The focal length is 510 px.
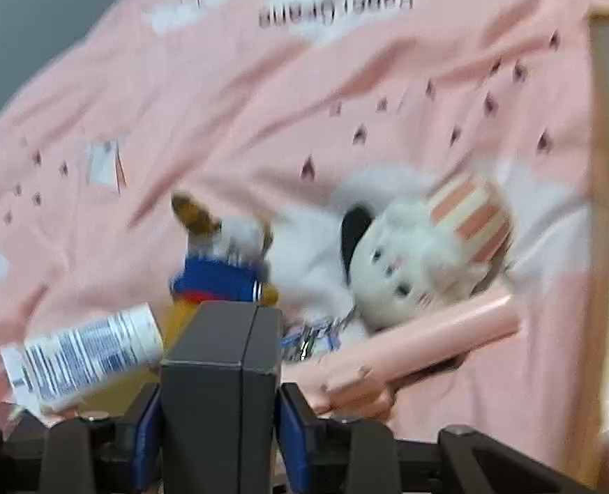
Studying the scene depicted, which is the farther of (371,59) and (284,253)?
(371,59)

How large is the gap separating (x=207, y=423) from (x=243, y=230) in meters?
0.221

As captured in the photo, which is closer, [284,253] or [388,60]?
[284,253]

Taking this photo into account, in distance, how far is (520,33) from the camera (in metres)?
0.429

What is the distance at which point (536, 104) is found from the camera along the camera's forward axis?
0.347 meters

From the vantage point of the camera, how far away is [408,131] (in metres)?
0.381

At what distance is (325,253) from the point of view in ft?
1.195

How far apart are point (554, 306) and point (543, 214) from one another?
0.068 metres

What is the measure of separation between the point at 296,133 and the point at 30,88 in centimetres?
49.9

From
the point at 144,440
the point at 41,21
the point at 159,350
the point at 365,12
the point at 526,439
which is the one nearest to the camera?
the point at 144,440

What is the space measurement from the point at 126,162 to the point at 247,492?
0.424 meters

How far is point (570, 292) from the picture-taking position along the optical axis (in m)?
0.272

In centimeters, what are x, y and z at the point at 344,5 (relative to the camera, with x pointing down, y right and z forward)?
(-27.0, 5.2, 54.3)

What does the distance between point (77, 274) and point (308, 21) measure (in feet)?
1.205

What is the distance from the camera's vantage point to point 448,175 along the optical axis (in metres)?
0.354

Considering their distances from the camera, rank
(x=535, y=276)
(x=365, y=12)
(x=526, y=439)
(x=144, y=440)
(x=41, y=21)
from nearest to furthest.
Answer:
(x=144, y=440), (x=526, y=439), (x=535, y=276), (x=365, y=12), (x=41, y=21)

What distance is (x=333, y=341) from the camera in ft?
1.109

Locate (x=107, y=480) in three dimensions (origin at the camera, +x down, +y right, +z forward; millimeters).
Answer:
(44, -36, 87)

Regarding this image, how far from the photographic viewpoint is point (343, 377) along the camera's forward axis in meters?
0.265

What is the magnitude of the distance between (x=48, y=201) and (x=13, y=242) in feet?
0.239

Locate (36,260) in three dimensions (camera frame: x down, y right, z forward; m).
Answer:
(0.011, -0.251, 0.450)

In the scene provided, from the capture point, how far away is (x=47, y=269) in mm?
441

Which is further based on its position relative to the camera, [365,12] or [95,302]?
[365,12]
